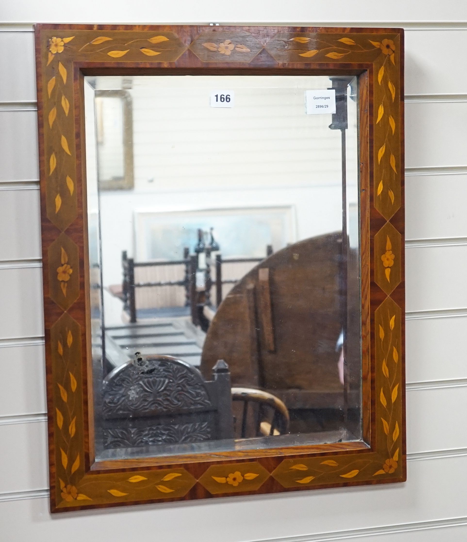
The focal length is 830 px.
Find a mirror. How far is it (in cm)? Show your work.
Pixel: (225, 262)
Edges: (222, 75), (225, 449)
Apparent size = sqrt((225 - 222)**2 + (449 - 75)**2) = 374 px
Real size ~ 56.8 cm
Distance from the camera = focal length * real size / apparent size = 830 * 56.8 / 374 = 126.1 cm
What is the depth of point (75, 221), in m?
1.201
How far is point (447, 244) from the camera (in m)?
1.297
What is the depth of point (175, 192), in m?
1.243
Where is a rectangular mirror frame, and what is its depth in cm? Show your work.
Pixel: (73, 252)
Edges: (214, 495), (221, 28)
Apparent size = sqrt((221 - 214)**2 + (495 - 28)**2) = 467 px
Real size ~ 69.0 cm
Distance from the camera = focal length * real size / apparent size = 830 * 69.0 / 467 = 122.6 cm
